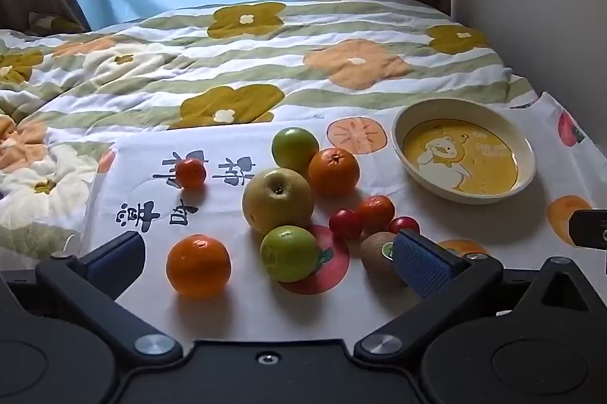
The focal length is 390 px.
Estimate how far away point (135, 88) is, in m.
1.050
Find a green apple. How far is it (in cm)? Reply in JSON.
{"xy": [290, 251], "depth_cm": 34.0}
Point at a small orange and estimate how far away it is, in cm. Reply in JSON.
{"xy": [198, 265], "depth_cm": 33.0}
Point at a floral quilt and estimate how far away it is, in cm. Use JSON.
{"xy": [29, 113], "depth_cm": 99.6}
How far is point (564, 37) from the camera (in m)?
0.870
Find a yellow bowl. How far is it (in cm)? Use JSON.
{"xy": [431, 109], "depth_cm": 51.9}
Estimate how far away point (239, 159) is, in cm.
49.9
